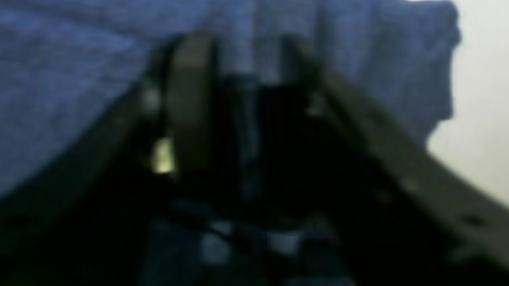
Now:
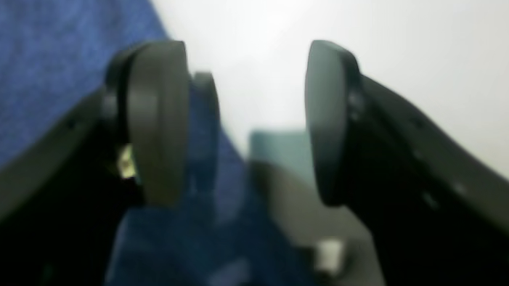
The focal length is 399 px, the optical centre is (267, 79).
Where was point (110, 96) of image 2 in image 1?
on the gripper
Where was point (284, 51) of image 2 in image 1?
out of view
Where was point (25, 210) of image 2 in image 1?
on the gripper
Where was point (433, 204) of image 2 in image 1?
on the gripper
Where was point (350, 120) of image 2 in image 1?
on the gripper
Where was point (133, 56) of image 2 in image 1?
on the gripper
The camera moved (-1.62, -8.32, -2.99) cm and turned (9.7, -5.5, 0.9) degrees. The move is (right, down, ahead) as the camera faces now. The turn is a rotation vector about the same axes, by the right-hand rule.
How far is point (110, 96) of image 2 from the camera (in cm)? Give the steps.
Match in image 1: it moves with the camera, so can't triangulate
Depth by eye ≈ 8.1 cm
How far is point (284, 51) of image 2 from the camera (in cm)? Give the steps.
Match in image 1: out of view, so can't triangulate
Depth by eye ≈ 15.0 cm
